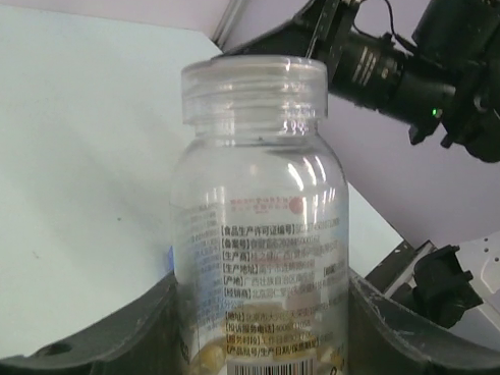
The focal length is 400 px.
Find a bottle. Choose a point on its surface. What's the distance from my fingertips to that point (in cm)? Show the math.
Where the fingertips would meet: pixel (265, 263), depth ≈ 14.9 cm
Bottle: pixel (259, 202), depth ≈ 9.7 cm
Ahead = object depth − fingertip depth = 9.7 − 14.9 = -5.2 cm
Right of the fingertips ≈ -0.1 cm
Down from the fingertips ≈ -2.1 cm
Total distance = √(ahead² + right² + down²) = √((-5.2)² + (-0.1)² + (-2.1)²) = 5.6 cm
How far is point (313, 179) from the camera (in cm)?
10.2
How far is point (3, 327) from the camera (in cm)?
34.2
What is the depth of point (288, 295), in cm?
9.9
